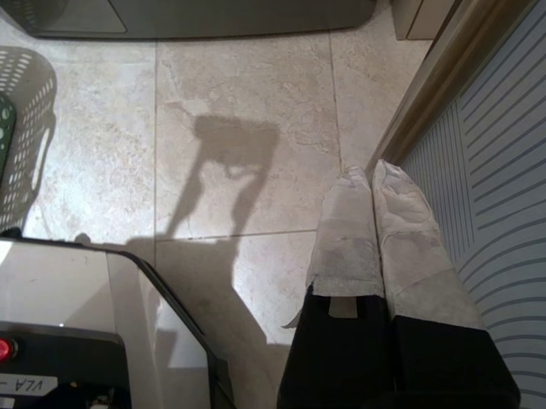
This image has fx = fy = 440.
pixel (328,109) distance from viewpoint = 80.6 cm
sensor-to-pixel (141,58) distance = 84.5 cm
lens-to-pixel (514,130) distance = 25.9 cm
